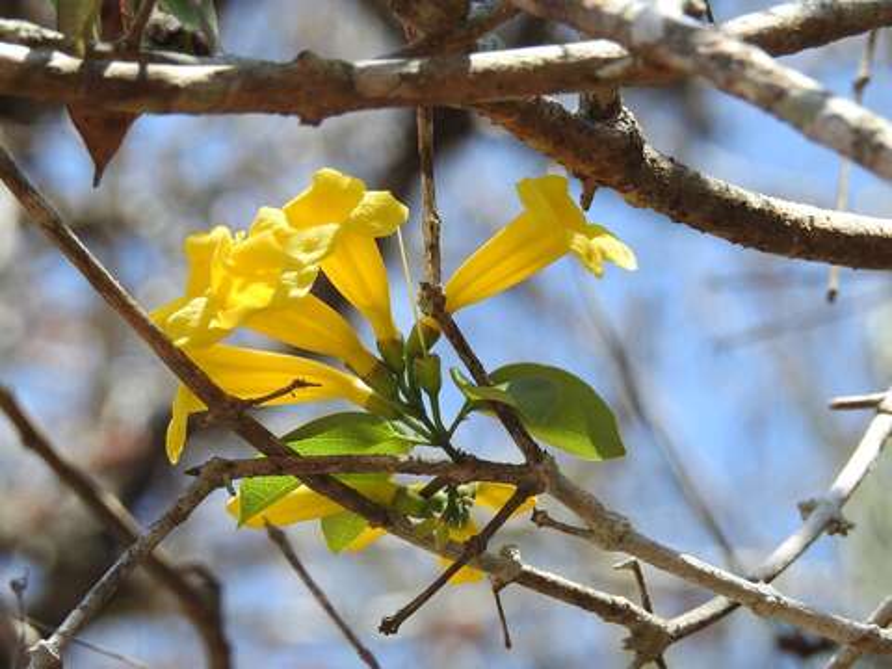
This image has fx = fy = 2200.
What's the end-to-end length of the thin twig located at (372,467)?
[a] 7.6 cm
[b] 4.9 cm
[a]
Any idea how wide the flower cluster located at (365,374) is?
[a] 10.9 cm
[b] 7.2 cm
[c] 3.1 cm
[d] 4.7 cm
[a]
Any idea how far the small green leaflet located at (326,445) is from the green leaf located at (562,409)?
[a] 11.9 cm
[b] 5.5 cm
[b]
